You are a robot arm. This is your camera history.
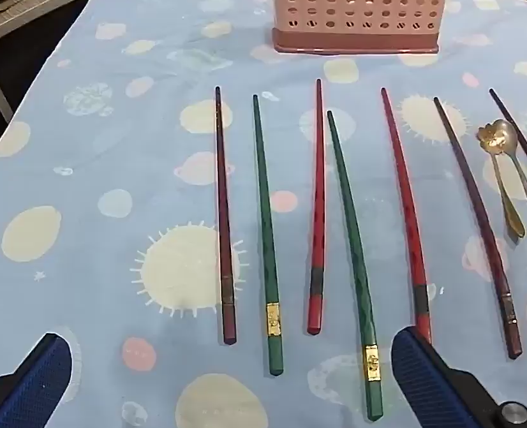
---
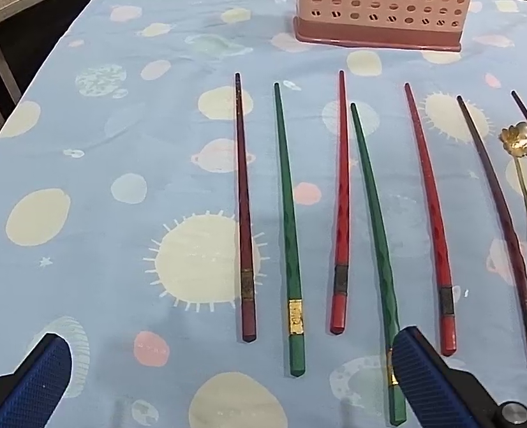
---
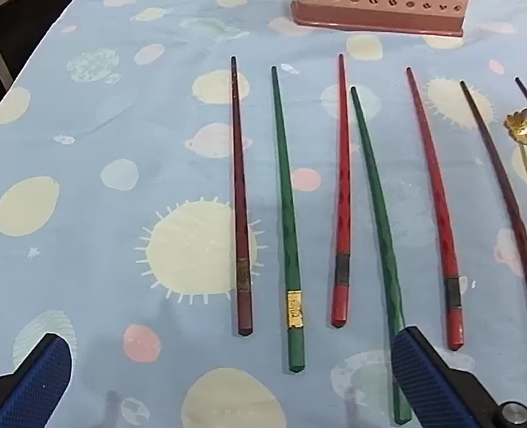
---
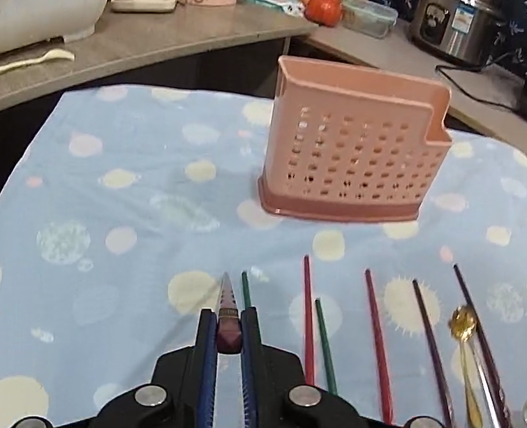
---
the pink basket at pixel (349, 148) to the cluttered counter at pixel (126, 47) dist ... 415 mm
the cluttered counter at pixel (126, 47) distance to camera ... 559 mm
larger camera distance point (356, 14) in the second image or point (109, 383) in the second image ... Point (356, 14) in the second image
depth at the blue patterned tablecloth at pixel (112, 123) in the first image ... 330 mm
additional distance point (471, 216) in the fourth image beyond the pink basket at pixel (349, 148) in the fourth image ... 91 mm
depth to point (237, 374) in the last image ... 273 mm
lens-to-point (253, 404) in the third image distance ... 165 mm
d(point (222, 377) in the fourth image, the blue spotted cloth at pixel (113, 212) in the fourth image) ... 194 mm
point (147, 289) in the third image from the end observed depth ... 215 mm
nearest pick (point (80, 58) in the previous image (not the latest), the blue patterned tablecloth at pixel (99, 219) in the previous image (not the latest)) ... The blue patterned tablecloth at pixel (99, 219) in the previous image (not the latest)
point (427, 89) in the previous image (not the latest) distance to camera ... 296 mm
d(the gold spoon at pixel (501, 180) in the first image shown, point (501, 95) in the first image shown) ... 124 mm
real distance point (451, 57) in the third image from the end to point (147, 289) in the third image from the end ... 364 mm
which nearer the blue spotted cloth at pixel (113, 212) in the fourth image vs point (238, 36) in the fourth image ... The blue spotted cloth at pixel (113, 212) in the fourth image
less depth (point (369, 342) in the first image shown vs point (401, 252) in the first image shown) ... Point (369, 342) in the first image shown
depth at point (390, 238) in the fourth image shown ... 402 mm
